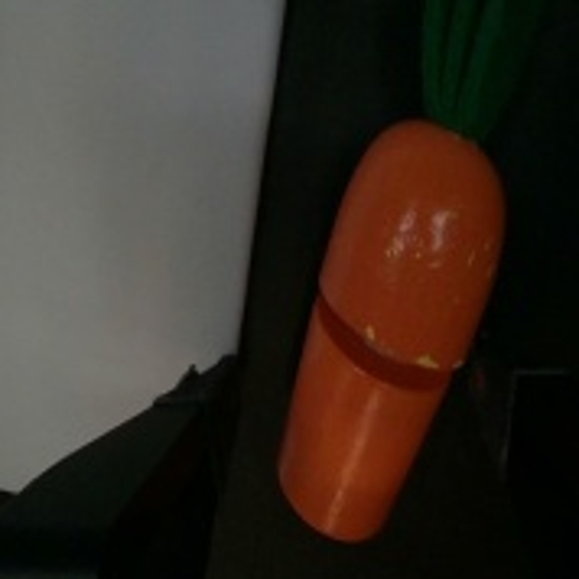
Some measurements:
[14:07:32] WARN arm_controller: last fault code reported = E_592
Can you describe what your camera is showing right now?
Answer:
A shiny orange toy carrot with a groove around it and a green top is seen against a dark background, with a pale grey area to the left and a dark shape at the lower left.
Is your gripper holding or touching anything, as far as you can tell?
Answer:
Nothing that can be clearly seen
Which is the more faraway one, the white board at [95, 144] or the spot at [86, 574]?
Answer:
white board at [95, 144]
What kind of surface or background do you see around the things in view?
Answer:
The background is mostly dark, almost black, with a plain pale grey area on the left.
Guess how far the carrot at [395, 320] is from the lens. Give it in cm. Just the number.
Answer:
11.8
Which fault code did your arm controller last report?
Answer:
E_592
